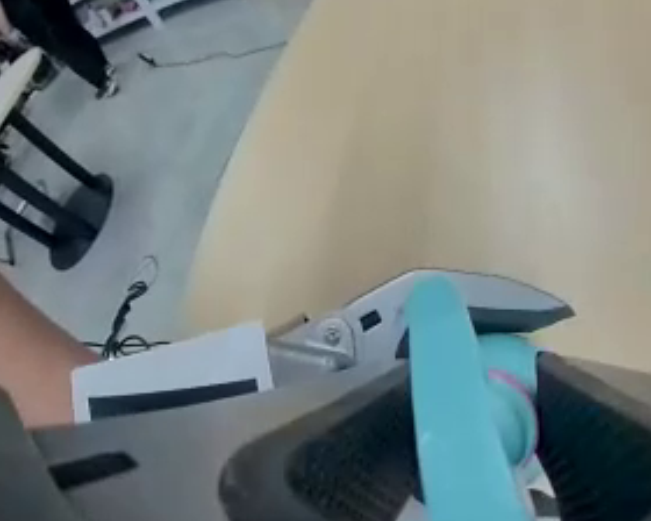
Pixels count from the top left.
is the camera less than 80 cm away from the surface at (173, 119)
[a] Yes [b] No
b
